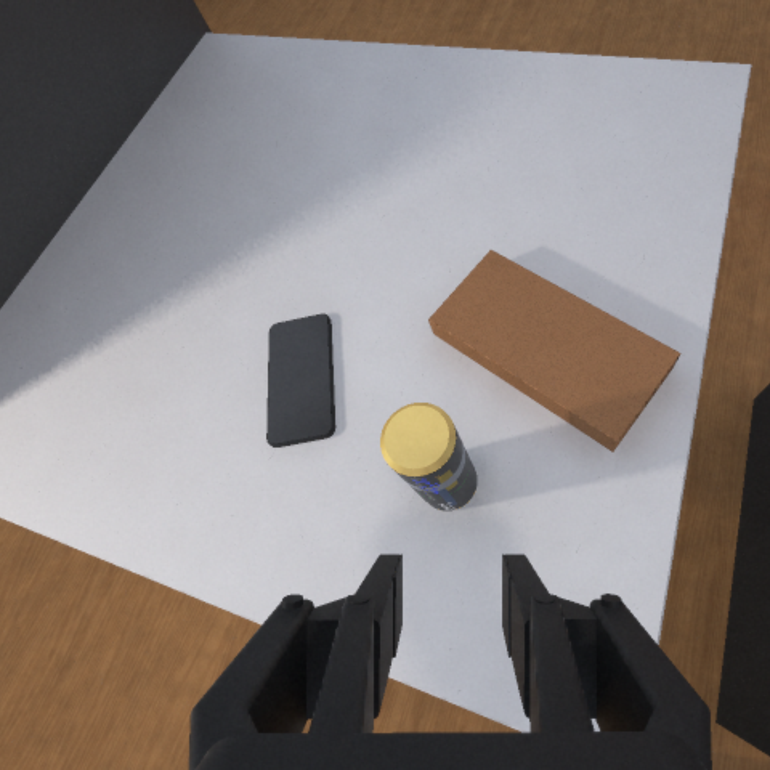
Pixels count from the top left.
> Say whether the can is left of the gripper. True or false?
true
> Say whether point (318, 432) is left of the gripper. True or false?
true
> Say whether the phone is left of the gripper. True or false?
true
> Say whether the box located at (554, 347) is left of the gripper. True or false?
false
